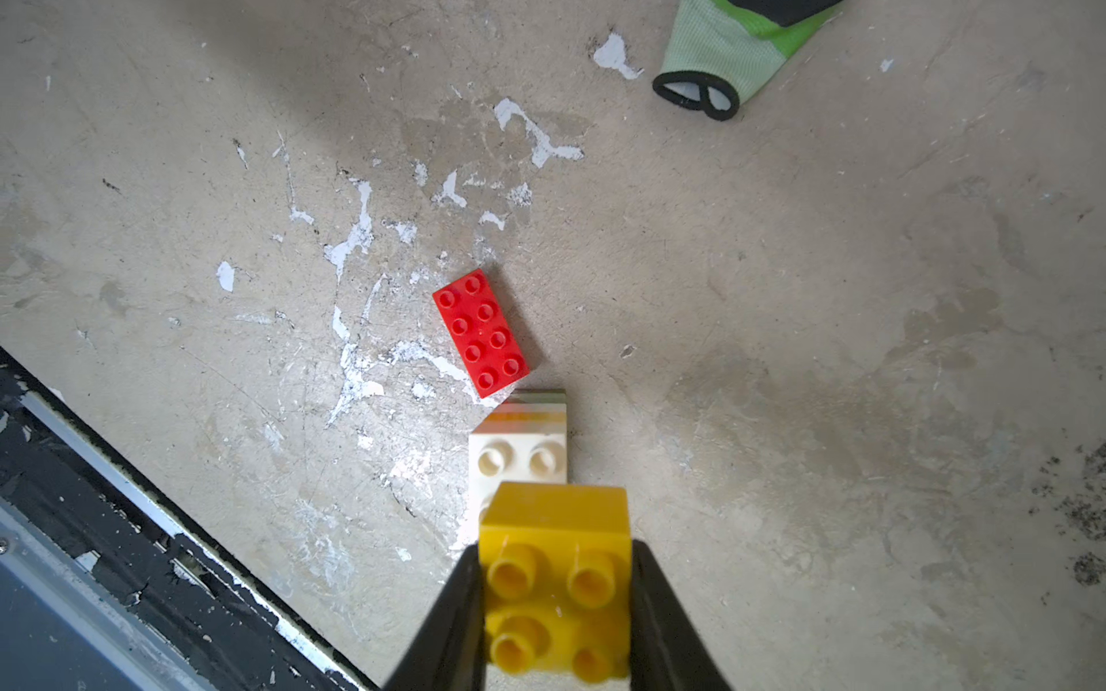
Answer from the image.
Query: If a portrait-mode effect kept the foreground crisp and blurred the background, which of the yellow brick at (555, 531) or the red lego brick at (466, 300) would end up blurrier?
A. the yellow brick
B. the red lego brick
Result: B.
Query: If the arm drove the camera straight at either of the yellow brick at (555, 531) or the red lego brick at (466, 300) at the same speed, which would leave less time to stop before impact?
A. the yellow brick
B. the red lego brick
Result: A.
